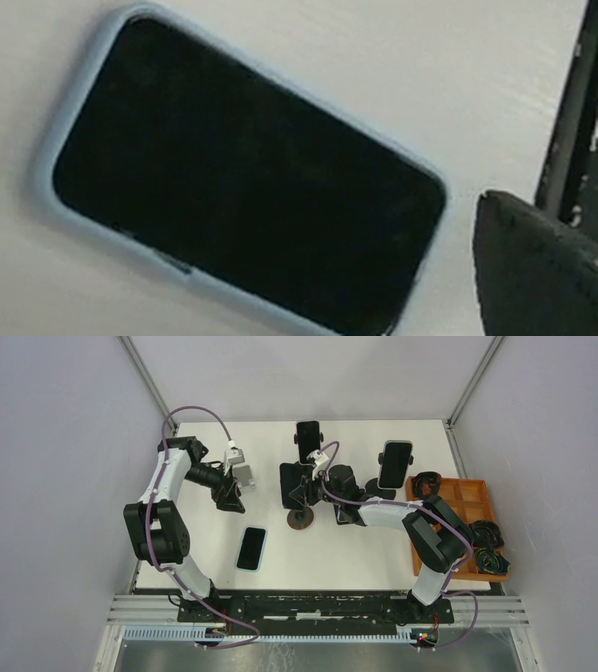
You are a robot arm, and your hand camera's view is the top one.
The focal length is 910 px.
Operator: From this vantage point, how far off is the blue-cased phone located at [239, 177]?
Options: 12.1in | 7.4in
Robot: 12.1in
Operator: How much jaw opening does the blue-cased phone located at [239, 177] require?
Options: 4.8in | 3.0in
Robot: 3.0in
